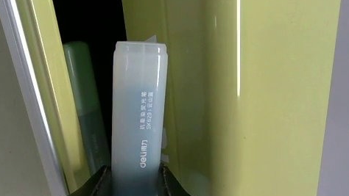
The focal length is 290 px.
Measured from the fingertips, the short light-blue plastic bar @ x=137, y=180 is 1.4 centimetres away.
